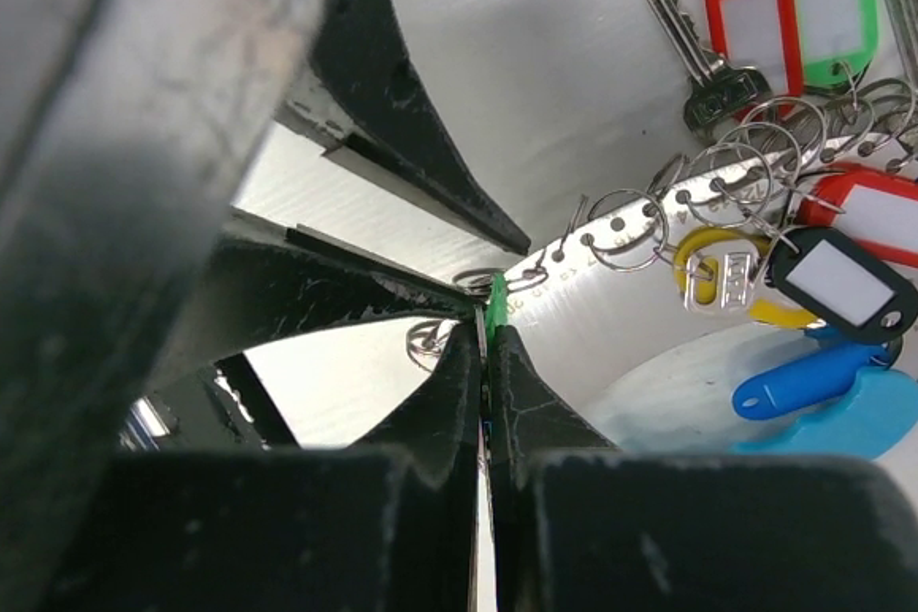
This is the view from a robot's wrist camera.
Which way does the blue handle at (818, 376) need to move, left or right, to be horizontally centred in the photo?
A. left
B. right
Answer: A.
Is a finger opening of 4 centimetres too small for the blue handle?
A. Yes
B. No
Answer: B.
